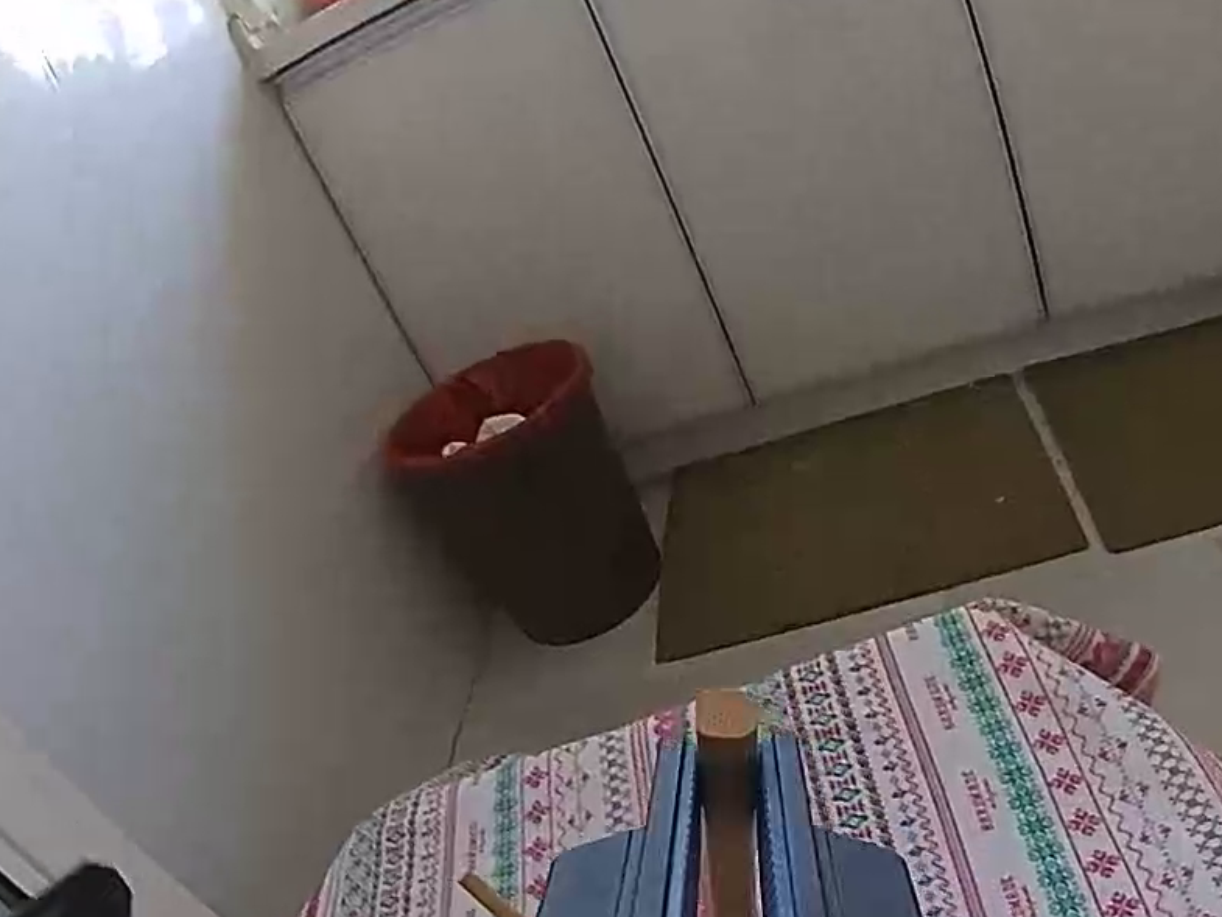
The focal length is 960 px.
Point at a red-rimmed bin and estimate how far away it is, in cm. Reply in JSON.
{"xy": [533, 512], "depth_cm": 104.1}
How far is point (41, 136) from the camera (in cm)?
61.5
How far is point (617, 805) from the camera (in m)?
0.569
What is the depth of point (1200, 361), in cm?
113.8
